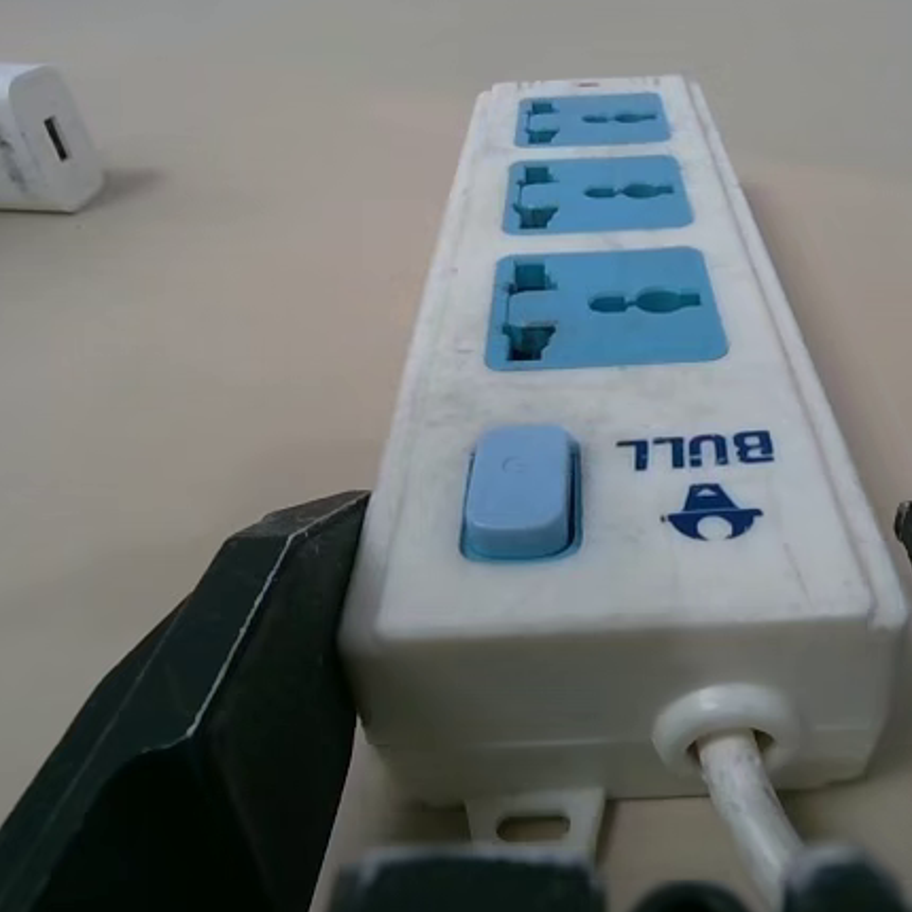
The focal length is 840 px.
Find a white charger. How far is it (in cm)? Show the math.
Pixel: (3, 141)
Endpoints: (6, 209), (11, 65)
Size in the image = √((11 − 6)² + (209 − 65)²) = 144 px
True size ≈ 3.9 cm
Distance = focal length × true size ÷ size in the image = 840 × 3.9 ÷ 144 = 22.8 cm
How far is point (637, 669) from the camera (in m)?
0.081
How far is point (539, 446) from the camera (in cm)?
9.4
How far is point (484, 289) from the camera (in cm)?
13.0
